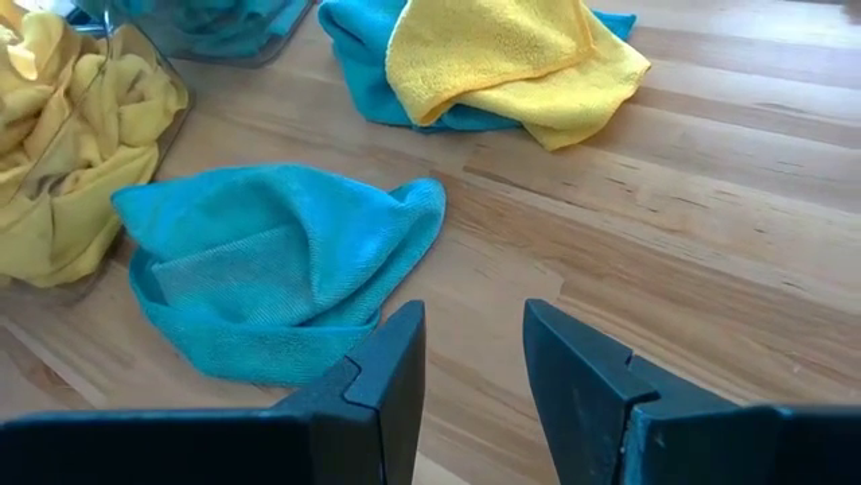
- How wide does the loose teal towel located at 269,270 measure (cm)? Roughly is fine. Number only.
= 15
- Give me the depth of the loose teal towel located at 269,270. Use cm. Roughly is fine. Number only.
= 30
